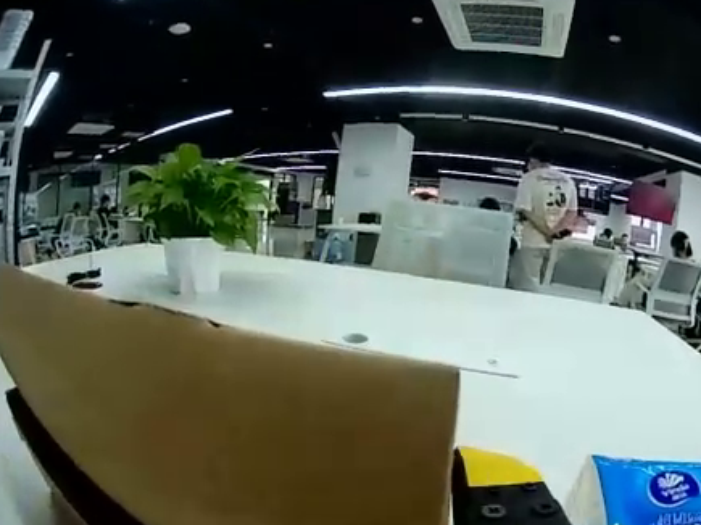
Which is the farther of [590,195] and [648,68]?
[590,195]

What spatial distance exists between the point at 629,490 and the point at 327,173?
600.4 cm

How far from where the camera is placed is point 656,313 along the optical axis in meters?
1.816

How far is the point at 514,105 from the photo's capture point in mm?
3831

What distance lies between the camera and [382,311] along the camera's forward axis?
26.73 inches

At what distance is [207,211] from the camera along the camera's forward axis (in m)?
0.684

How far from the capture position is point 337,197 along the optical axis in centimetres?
587.9

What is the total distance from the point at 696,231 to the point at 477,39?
15.460 feet

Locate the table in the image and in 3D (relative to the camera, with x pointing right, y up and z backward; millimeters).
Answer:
[539,371], at (262, -154, -407)

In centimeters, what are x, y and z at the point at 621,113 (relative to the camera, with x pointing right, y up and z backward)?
(303.6, 193.5, -279.9)

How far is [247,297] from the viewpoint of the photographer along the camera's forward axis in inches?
29.18

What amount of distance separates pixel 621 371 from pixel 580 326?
0.241 meters

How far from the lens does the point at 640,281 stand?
7.077 feet

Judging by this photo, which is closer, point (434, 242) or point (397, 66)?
point (434, 242)

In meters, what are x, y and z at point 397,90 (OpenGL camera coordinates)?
(0.473, 2.188, -3.901)

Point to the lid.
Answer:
(239, 442)

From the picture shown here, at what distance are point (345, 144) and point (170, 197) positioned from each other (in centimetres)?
552.0

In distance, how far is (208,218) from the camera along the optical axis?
674 millimetres

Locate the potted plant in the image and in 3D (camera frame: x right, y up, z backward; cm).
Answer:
(195, 218), at (-34.3, 10.0, -68.4)

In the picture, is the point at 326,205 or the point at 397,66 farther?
the point at 326,205
